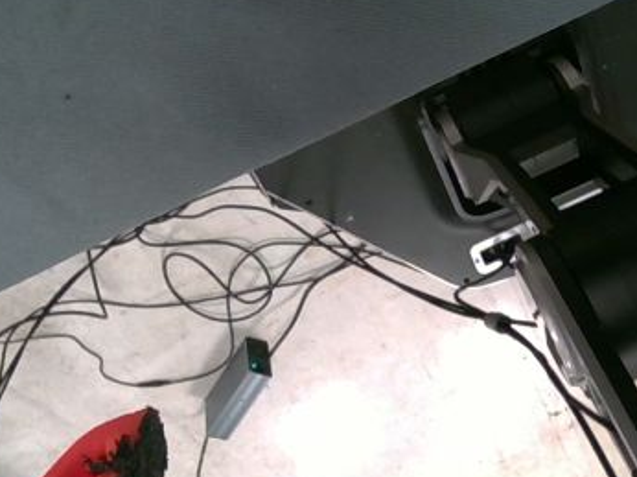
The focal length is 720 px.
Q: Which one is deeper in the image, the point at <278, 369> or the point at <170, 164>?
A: the point at <278, 369>
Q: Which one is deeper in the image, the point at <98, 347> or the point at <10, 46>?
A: the point at <98, 347>
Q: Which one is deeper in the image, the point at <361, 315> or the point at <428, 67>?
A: the point at <361, 315>
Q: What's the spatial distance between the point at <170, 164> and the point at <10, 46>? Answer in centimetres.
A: 4.8 centimetres
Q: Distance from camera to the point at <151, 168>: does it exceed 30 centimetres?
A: nope
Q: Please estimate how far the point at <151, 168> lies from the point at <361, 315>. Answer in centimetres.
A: 124.9 centimetres
